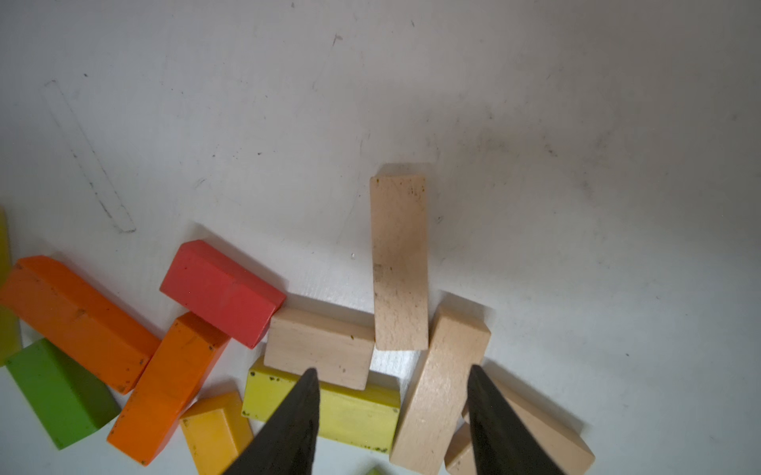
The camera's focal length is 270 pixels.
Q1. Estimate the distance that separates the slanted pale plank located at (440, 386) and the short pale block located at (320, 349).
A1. roughly 0.074 m

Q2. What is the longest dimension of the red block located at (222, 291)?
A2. 0.060 m end to end.

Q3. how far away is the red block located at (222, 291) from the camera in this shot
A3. Depth: 0.147 m.

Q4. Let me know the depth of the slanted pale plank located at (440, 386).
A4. I'd say 0.159 m.

